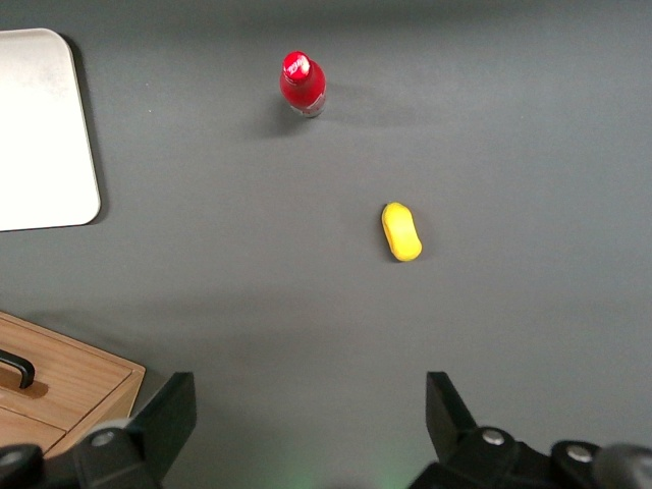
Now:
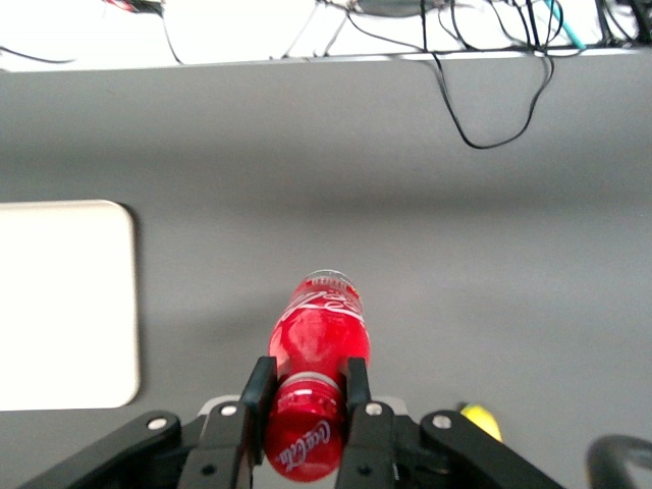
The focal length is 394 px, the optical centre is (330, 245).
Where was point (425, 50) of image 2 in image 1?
out of view
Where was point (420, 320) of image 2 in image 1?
[345, 134]
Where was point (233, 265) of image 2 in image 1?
[172, 90]
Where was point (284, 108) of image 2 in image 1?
out of view
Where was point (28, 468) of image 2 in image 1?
[17, 280]
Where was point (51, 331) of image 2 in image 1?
[14, 161]
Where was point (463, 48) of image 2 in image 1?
out of view
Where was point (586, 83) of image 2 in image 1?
out of view
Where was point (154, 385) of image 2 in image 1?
[113, 205]
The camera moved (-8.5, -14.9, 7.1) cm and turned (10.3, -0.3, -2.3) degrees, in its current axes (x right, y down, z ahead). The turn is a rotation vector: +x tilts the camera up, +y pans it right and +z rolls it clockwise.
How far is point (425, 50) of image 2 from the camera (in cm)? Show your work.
Match in image 1: out of view, so can't triangulate
Estimated depth ~ 50.1 cm
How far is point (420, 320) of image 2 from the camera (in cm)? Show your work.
Match in image 1: (345, 134)
Lens distortion: small
Without the rotation = (345, 134) rotated by (-10.3, 0.3, 2.3) degrees = (349, 208)
Parallax in y = 208 - 320 = -112 px
Pixels from centre = 208 - 245 = -37 px
Depth = (focal length * move down - pixels from centre * move ahead) / parallax = (394 * (-14.9) - (-37) * 7.1) / (-112) = (-5870.6 - (-262.7)) / (-112) = -5607.9 / (-112) = 50.1 cm
